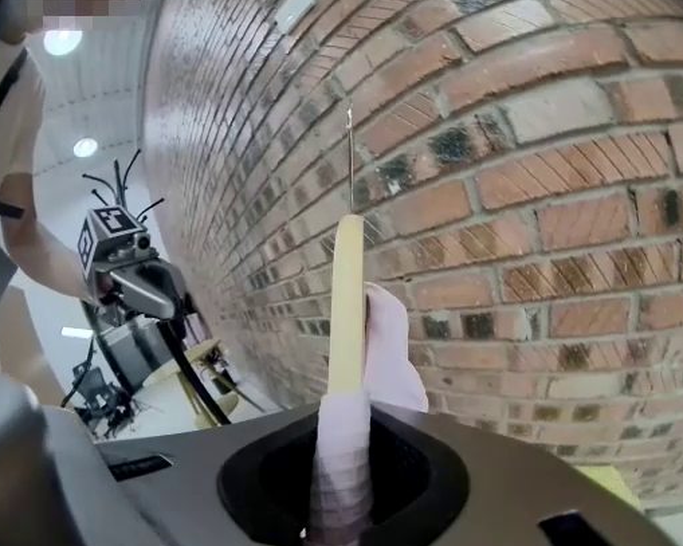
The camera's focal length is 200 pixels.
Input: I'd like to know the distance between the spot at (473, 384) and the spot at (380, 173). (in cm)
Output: 39.1cm
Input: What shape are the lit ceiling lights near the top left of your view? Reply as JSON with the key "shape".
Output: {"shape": "round"}
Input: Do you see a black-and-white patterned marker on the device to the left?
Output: Yes, on its cube.
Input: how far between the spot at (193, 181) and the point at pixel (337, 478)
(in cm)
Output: 118.7cm
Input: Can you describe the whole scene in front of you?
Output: My pale pink gripper fingers are at the bottom centre, with a long cream-yellow piece tipped by a thin metal rod standing up between them. A brick wall fills much of the view. On the left, a bare arm is near another dark device with a black-and-white marker cube, with furniture and ceiling lights in the background.
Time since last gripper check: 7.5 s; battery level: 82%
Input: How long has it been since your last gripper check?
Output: It has been 7.5 seconds since my last gripper check.
